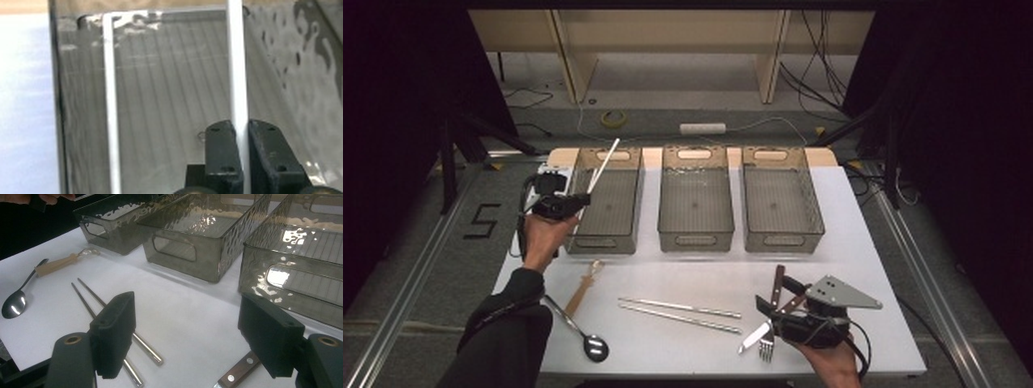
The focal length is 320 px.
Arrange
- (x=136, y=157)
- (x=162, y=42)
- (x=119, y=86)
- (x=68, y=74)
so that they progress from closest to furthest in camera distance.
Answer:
(x=68, y=74) → (x=136, y=157) → (x=119, y=86) → (x=162, y=42)

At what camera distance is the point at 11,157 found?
0.21m

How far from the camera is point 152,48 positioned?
0.26m

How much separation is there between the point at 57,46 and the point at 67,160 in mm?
63

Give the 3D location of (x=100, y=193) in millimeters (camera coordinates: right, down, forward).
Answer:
(-42, 58, 193)

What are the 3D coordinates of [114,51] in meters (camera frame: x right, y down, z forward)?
(-0.042, -0.035, 0.258)

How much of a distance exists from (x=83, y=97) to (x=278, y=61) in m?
0.15

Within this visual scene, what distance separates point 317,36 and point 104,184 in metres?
0.16

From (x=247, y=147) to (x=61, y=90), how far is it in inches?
3.44

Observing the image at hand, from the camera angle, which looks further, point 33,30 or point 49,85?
point 33,30

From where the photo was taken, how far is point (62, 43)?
178mm

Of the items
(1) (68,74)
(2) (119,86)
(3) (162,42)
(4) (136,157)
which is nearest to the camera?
(1) (68,74)

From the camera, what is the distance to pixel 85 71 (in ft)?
0.80

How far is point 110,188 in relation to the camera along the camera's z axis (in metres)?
0.20

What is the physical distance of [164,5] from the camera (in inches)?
11.34

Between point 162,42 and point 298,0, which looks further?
point 162,42

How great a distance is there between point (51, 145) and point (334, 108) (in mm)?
179

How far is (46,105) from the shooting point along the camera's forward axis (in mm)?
229

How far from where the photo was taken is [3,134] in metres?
0.21

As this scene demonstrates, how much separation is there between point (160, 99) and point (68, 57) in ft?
0.23

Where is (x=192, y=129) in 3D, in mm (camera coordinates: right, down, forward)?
(15, 23, 222)

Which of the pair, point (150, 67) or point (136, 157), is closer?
point (136, 157)

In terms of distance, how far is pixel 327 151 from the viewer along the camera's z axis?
19.6 centimetres
